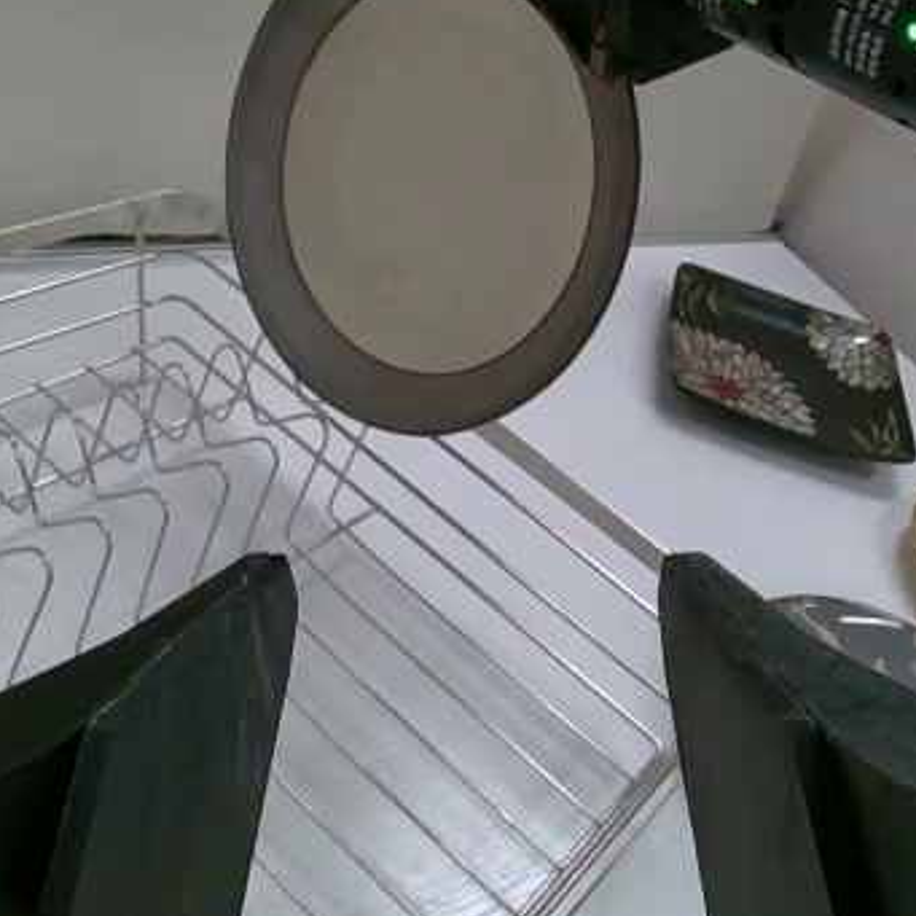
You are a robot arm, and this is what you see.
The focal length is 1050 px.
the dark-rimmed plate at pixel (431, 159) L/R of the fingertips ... left
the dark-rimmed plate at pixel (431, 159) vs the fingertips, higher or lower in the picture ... higher
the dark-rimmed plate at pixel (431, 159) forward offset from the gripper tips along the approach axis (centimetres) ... 29.5
